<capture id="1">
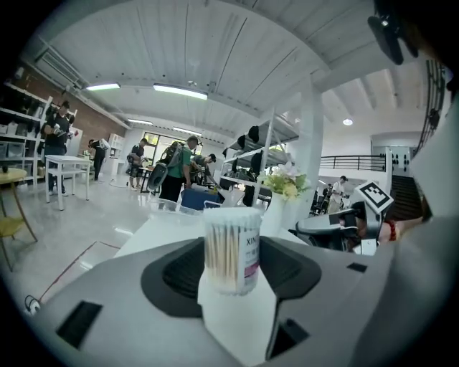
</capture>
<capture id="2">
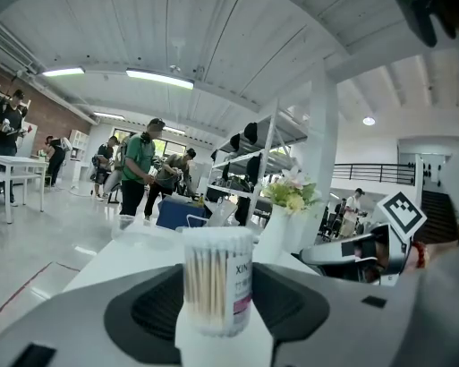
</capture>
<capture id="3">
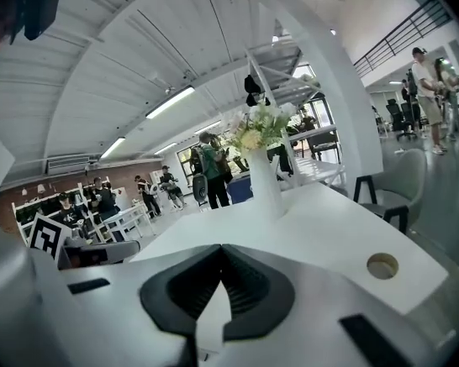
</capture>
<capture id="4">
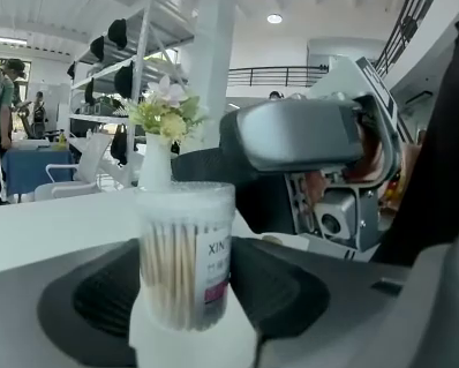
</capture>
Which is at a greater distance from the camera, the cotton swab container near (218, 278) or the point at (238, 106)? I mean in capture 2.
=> point at (238, 106)
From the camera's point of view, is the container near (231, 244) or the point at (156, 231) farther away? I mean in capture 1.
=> point at (156, 231)
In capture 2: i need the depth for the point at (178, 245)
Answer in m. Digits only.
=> 0.44
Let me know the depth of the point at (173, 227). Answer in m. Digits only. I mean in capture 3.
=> 0.64
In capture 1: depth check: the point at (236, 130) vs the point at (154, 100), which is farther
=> point at (236, 130)
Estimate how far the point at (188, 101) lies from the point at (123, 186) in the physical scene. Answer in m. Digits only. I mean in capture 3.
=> 3.49
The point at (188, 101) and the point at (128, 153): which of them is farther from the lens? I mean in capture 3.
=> point at (128, 153)
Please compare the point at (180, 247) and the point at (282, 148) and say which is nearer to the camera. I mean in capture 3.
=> point at (180, 247)
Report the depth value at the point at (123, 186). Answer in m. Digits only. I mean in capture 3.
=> 3.58
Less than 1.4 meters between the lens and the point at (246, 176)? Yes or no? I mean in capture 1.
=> no
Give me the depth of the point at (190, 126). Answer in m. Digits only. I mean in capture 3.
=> 4.08
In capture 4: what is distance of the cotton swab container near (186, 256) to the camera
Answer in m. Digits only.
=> 0.08
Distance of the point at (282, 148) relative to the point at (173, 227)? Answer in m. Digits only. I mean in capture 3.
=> 1.01
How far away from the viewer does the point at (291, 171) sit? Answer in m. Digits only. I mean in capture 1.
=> 0.38
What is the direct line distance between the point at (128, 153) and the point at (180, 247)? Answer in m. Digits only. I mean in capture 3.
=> 5.05
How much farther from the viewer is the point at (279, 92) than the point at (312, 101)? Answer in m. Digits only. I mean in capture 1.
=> 0.65
